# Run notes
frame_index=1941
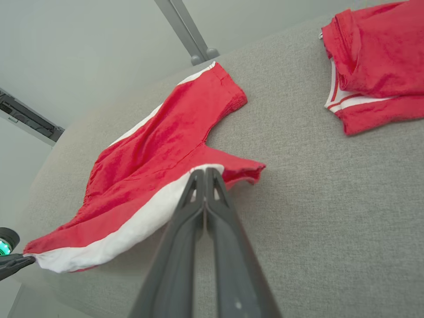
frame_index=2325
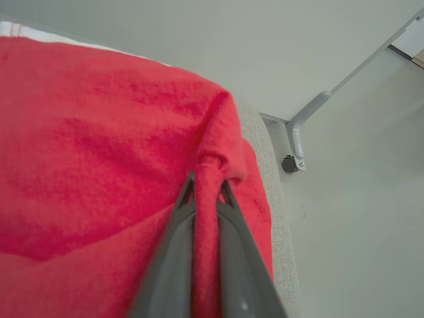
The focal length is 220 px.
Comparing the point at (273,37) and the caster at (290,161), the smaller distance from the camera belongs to the point at (273,37).
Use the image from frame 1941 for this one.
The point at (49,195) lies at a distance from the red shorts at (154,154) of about 13.8 inches.
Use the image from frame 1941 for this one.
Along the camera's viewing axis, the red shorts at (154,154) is 14.0 inches out.
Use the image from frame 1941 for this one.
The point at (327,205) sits 8.4 inches from the camera.
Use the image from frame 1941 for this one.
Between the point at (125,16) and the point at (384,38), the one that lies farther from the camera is the point at (125,16).
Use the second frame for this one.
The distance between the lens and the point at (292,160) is 31.8 inches.
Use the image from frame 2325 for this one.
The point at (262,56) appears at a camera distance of 24.2 inches.
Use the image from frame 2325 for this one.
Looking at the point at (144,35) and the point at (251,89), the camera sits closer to the point at (144,35).
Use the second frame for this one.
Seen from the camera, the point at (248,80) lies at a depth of 27.1 inches.
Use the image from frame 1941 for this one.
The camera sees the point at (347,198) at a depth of 8.3 inches.
